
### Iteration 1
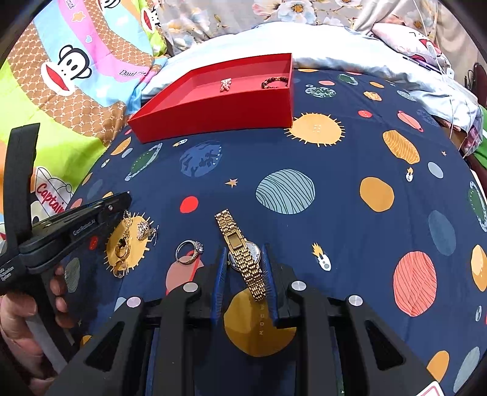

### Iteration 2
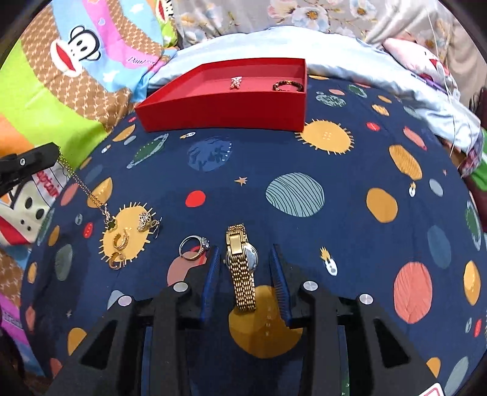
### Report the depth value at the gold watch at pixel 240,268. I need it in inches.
about 4.1 in

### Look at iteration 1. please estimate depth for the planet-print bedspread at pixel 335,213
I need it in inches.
about 5.1 in

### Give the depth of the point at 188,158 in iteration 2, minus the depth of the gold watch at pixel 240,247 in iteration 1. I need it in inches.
2.9 in

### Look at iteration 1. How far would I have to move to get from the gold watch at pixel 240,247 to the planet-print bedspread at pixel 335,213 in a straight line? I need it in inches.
about 2.9 in

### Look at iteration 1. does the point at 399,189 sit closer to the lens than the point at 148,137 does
yes

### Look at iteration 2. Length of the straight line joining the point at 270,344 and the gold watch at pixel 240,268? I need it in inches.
about 2.1 in

